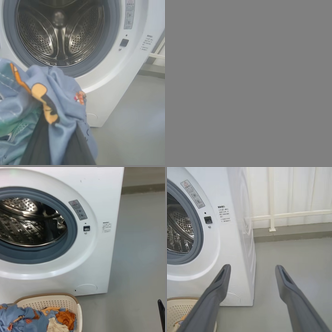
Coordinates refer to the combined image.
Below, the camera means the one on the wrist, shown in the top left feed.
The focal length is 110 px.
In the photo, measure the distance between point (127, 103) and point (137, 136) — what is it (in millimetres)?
269

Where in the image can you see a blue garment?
(33,96)

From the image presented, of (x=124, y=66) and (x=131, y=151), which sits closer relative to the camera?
(x=124, y=66)

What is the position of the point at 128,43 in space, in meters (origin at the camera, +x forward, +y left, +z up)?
(0.379, -0.142, 0.121)

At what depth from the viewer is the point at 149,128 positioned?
2.485 ft

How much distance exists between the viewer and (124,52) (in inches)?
15.61

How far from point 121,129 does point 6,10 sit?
0.740m

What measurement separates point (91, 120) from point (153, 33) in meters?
0.418

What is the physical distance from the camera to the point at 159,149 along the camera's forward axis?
0.653 m

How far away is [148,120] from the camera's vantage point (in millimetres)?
821

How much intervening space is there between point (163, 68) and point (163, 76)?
0.586 feet

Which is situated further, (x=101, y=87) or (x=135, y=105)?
(x=135, y=105)

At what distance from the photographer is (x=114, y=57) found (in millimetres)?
403

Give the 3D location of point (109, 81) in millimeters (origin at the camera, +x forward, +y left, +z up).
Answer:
(437, -97, 5)

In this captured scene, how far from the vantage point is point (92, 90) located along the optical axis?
1.477 feet

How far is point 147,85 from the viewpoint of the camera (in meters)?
1.270

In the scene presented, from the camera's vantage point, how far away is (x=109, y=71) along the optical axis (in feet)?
1.410

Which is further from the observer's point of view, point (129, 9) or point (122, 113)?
point (122, 113)
